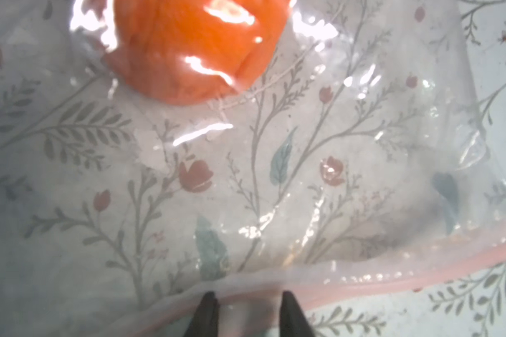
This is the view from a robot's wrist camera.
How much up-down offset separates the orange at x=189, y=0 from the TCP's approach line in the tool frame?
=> 8.7cm up
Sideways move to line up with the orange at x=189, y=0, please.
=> 1.6cm to the left
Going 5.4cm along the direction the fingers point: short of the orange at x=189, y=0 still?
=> no
